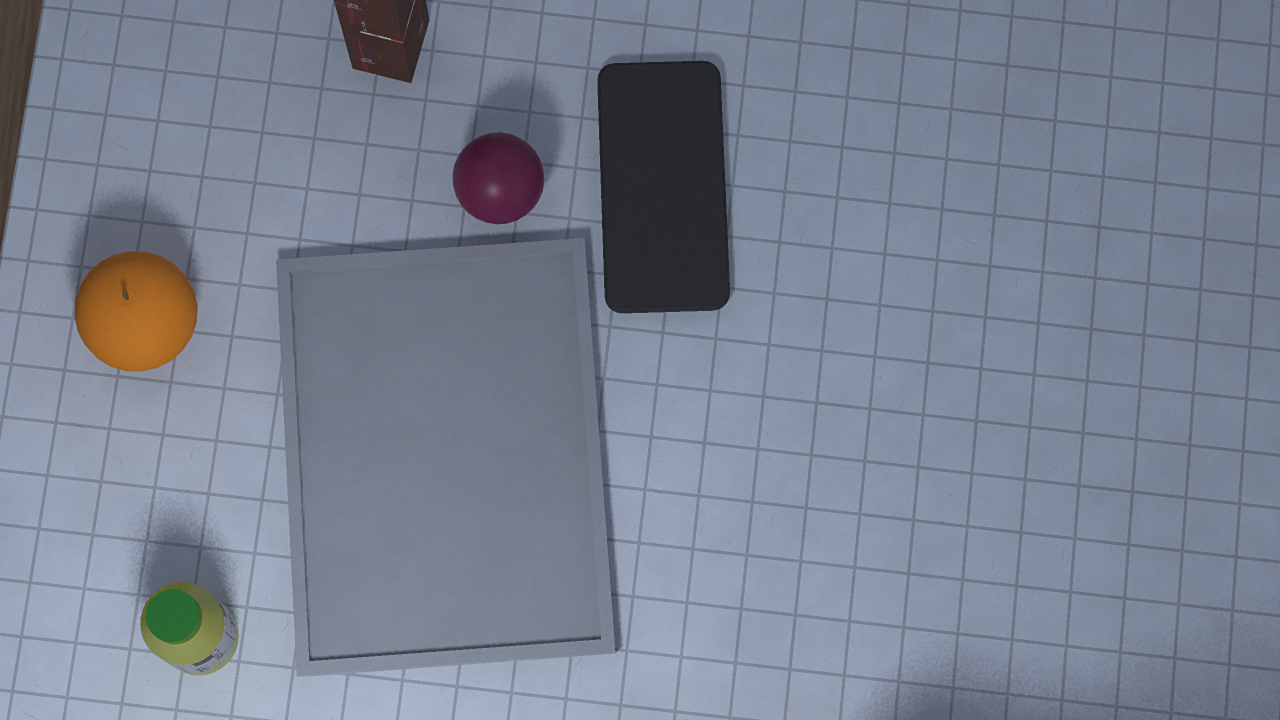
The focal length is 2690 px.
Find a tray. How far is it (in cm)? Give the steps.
Pixel: (443, 458)
Edge pixels: (426, 249), (456, 664)
Size in the image = √((456 - 426)² + (664 - 249)²) = 416 px
Actual size ≈ 25.7 cm
Depth = focal length × actual size / size in the image = 2690 × 25.7 / 416 = 166.2 cm
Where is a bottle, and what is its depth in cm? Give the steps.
Pixel: (189, 628)
Edge pixels: (162, 659), (216, 598)
Size in the image = √((216 - 162)² + (659 - 598)²) = 81 px
Actual size ≈ 4.6 cm
Depth = focal length × actual size / size in the image = 2690 × 4.6 / 81 = 152.8 cm
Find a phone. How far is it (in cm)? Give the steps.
Pixel: (663, 187)
Edge pixels: (659, 62), (667, 311)
Size in the image = √((667 - 659)² + (311 - 62)²) = 249 px
Actual size ≈ 16.1 cm
Depth = focal length × actual size / size in the image = 2690 × 16.1 / 249 = 173.9 cm
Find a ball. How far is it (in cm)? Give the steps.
Pixel: (498, 178)
Edge pixels: (452, 178), (543, 178)
Size in the image = 543 - 452 = 91 px
Actual size ≈ 5.5 cm
Depth = focal length × actual size / size in the image = 2690 × 5.5 / 91 = 162.6 cm
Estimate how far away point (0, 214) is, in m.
2.63
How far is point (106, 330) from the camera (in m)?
1.60
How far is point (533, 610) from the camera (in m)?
1.63
